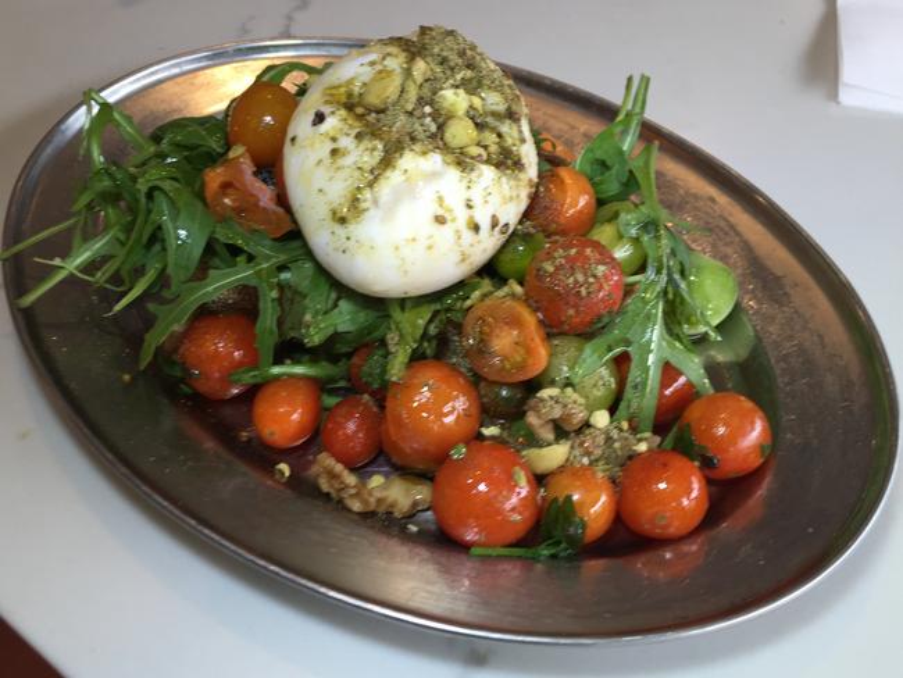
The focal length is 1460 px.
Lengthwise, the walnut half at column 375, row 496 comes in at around 3.1 cm.
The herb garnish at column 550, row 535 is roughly 1.2 cm across.
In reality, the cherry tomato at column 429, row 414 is 2.5 cm wide.
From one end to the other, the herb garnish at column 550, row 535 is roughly 3.0 cm.
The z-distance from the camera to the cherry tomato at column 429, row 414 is 38.5 cm.
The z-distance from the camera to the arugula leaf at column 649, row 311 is 41.4 cm.
